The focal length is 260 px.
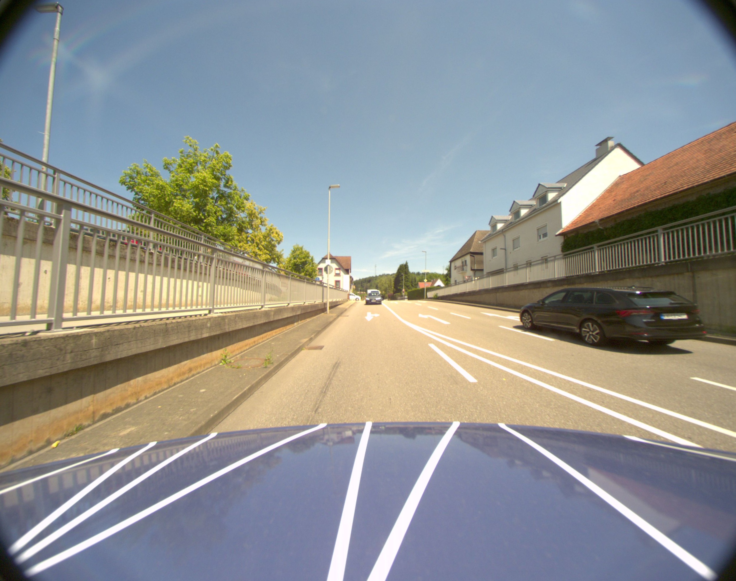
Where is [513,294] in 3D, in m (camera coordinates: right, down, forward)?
(9.67, 0.05, 17.39)

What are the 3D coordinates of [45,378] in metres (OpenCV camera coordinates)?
(-2.82, 0.74, 2.25)

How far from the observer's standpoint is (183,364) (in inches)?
160

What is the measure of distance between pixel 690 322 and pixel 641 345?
2.87ft

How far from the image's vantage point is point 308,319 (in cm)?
1240

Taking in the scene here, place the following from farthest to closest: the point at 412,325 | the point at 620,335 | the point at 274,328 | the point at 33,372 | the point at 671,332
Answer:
the point at 412,325 > the point at 274,328 > the point at 620,335 > the point at 671,332 > the point at 33,372

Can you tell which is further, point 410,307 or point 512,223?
point 512,223

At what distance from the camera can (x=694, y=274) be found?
300 inches

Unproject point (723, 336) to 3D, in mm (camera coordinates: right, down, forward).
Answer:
(6115, 735, 4463)

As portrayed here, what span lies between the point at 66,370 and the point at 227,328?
108 inches

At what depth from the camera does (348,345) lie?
26.1ft

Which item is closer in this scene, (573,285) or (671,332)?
(671,332)

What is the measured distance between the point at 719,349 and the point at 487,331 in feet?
18.1

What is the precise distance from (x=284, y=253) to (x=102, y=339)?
26.6 metres

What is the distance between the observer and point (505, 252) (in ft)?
98.3

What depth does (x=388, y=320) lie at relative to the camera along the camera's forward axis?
14.3 meters

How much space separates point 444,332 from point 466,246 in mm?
37583

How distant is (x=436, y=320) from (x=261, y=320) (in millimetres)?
9167

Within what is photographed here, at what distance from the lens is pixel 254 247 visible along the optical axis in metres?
24.4

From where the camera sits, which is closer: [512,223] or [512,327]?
[512,327]

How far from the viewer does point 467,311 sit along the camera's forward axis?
1771cm

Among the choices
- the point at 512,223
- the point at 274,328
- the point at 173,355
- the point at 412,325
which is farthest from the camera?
the point at 512,223

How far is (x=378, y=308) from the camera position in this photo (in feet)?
74.6
